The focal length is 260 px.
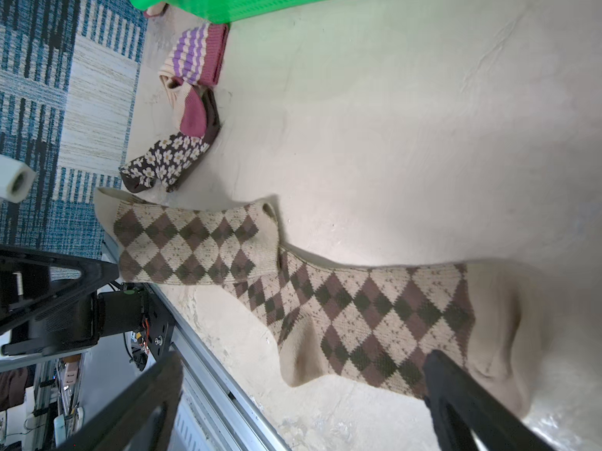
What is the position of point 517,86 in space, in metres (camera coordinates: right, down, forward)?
(0.120, -0.072, 0.143)

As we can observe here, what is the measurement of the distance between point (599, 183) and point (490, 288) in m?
0.07

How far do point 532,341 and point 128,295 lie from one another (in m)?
0.49

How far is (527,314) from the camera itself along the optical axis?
136mm

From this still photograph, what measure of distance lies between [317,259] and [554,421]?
0.528 feet

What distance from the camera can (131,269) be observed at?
0.26 metres

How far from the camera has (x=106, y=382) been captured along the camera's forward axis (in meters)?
0.56

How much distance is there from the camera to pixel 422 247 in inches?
6.74

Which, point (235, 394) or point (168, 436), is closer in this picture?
point (168, 436)

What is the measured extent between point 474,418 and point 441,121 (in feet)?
0.51

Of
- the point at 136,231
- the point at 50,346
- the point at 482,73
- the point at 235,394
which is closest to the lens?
the point at 482,73

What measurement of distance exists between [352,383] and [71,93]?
2.361 ft

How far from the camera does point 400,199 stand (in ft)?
0.60

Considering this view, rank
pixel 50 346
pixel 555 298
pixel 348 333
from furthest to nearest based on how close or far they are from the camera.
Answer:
1. pixel 50 346
2. pixel 348 333
3. pixel 555 298

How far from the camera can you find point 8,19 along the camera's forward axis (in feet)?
1.50

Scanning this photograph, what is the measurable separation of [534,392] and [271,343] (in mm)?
196

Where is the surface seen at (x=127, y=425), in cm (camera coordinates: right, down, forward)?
(-4.5, 4.9, 6.8)

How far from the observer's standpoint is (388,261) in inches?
7.33

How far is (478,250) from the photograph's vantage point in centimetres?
15.1

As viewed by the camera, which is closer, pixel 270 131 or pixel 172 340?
pixel 270 131

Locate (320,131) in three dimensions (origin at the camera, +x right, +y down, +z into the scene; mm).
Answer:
(17, -78, 230)

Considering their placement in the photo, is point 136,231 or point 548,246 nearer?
point 548,246

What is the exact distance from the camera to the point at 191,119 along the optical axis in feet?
1.14
